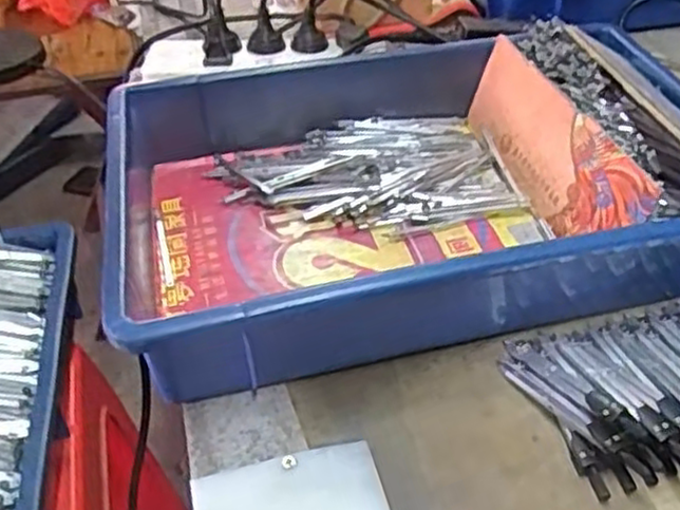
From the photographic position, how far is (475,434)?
0.41m

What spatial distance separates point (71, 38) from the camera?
1.05 meters

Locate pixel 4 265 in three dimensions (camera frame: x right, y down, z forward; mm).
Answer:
(-291, 10, 703)

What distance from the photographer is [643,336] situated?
43.8cm

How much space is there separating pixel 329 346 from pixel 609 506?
176mm

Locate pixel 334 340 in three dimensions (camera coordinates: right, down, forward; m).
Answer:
(-0.003, 0.049, 0.432)

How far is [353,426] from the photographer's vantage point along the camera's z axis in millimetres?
421

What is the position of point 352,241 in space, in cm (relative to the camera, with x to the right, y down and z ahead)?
(1.0, -1.0, 54.8)

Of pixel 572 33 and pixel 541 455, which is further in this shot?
pixel 572 33

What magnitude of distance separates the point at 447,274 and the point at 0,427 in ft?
1.20

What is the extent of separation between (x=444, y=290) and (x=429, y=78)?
27.3 cm

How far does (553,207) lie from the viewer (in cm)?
53.2

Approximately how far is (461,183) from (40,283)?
38.6cm

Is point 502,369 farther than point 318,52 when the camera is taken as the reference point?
No

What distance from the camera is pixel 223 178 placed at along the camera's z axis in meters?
0.60

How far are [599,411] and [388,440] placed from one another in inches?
4.58

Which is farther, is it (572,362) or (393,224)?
(393,224)

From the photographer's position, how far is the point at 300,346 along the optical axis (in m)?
0.43

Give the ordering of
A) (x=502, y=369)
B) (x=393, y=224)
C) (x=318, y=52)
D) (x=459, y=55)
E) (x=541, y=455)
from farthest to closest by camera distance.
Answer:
(x=318, y=52) > (x=459, y=55) > (x=393, y=224) > (x=502, y=369) > (x=541, y=455)

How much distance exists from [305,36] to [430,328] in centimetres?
37.2

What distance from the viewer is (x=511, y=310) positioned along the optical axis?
1.538 ft

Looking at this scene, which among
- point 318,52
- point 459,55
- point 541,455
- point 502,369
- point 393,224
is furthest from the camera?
point 318,52

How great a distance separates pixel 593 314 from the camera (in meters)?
0.48
